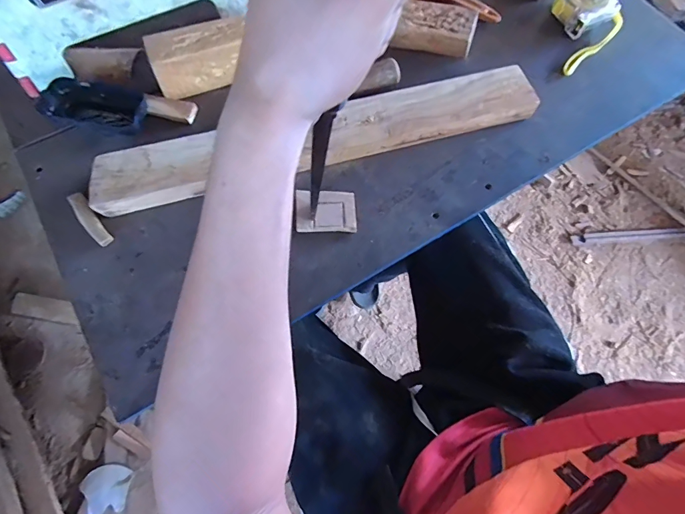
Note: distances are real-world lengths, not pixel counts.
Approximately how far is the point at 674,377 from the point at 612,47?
1.01 metres

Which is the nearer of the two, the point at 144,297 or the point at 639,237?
the point at 144,297

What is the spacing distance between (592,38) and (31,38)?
655 millimetres

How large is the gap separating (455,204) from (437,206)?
0.02 m

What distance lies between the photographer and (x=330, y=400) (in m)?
0.47

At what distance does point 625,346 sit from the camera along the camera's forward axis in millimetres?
1099

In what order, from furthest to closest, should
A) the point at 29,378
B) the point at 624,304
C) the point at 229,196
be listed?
the point at 624,304, the point at 29,378, the point at 229,196

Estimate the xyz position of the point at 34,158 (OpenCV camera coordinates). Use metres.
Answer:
(-0.327, -0.105, 0.416)

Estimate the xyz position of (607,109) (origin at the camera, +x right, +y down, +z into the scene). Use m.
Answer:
(0.317, -0.177, 0.469)

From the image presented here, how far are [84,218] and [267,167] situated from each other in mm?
301

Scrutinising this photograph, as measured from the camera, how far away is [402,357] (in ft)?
3.54

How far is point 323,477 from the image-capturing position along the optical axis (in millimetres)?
438

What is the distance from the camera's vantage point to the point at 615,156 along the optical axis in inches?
52.90

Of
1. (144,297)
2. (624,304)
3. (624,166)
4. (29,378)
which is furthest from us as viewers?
(624,166)

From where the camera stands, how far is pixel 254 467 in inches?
8.89

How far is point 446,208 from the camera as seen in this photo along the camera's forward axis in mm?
410

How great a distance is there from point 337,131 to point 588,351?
104.9cm

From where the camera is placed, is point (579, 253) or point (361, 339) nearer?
point (361, 339)

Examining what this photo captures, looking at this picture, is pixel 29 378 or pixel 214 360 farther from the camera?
pixel 29 378

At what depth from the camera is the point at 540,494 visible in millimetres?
267

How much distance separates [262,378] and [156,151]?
0.933 ft

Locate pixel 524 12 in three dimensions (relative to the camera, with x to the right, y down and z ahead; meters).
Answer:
(0.242, -0.326, 0.522)

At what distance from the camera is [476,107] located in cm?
43.0
